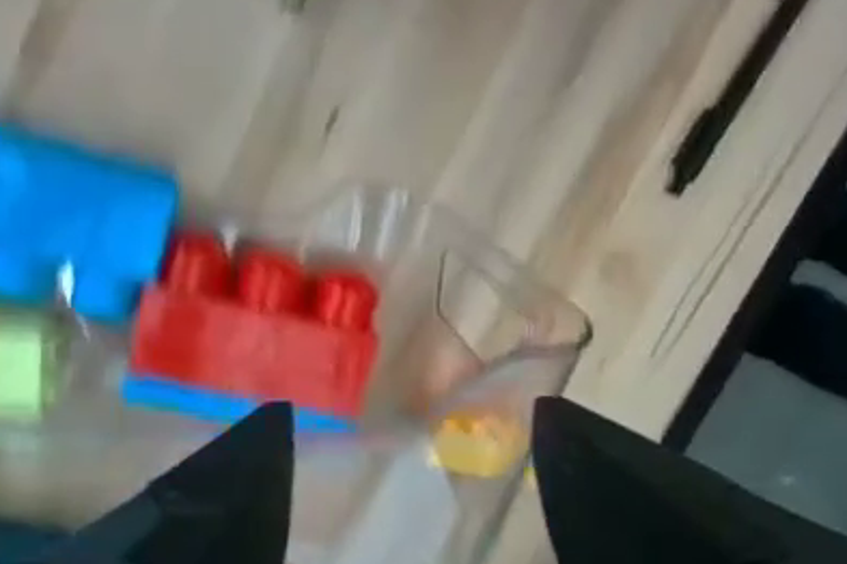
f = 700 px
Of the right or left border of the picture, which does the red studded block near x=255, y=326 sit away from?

Right.

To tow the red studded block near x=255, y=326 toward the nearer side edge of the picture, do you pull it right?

No.

